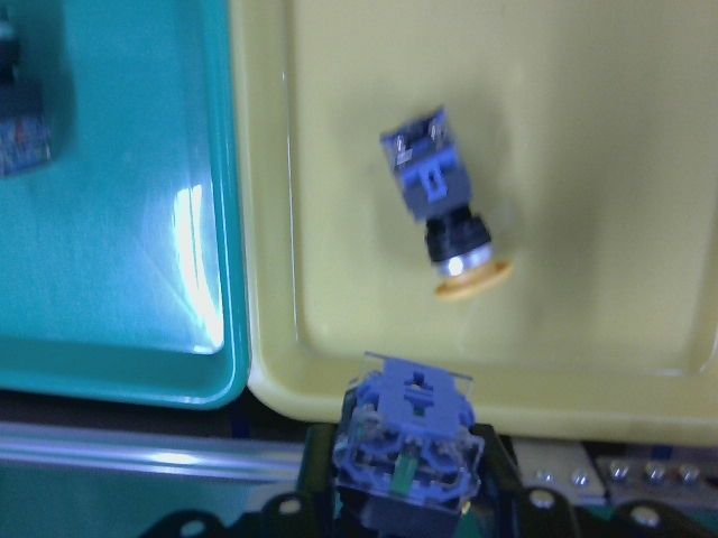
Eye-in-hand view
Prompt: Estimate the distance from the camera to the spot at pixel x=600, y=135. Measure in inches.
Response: roughly 9.5 in

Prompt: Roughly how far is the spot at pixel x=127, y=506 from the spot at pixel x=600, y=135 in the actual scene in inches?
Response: roughly 11.2 in

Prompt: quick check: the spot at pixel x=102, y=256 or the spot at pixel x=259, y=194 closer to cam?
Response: the spot at pixel x=259, y=194

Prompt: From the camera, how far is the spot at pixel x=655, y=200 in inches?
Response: roughly 9.7 in

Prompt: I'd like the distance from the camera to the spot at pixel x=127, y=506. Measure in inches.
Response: roughly 9.8 in

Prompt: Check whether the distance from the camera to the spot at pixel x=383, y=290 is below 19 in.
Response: yep

